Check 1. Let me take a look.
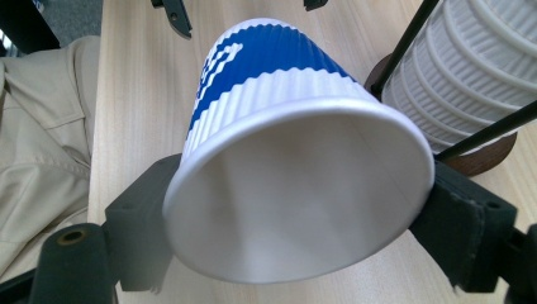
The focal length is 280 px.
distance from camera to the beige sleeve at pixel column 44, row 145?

26.0 centimetres

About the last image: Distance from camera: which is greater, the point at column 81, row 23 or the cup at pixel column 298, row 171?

The point at column 81, row 23

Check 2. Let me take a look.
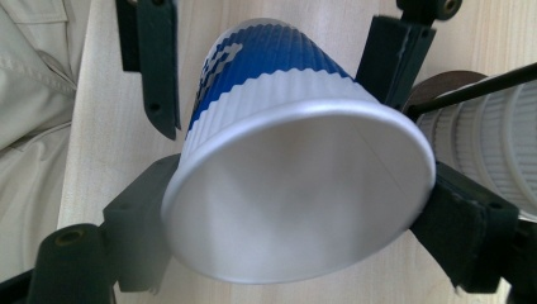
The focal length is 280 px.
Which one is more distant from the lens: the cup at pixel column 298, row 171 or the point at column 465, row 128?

The point at column 465, row 128

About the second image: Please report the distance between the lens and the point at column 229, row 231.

8.7 centimetres

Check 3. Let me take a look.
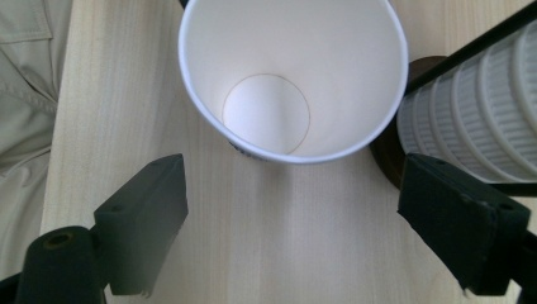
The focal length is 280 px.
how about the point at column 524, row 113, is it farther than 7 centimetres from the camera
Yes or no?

Yes

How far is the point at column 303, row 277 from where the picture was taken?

17.0 centimetres

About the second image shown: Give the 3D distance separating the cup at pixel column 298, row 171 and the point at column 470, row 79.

16.8 centimetres

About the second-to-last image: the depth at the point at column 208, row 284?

17.1 centimetres

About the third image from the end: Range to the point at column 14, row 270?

22.7 centimetres

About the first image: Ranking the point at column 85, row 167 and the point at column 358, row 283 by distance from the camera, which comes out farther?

The point at column 85, row 167

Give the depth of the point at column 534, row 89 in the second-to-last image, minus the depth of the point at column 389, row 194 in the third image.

-7.5 centimetres

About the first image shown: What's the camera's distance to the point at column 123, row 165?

19.5 centimetres

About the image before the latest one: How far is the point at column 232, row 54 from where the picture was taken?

8.0 centimetres

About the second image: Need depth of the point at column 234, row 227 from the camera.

8.9 centimetres

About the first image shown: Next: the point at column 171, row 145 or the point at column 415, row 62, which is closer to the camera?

The point at column 415, row 62

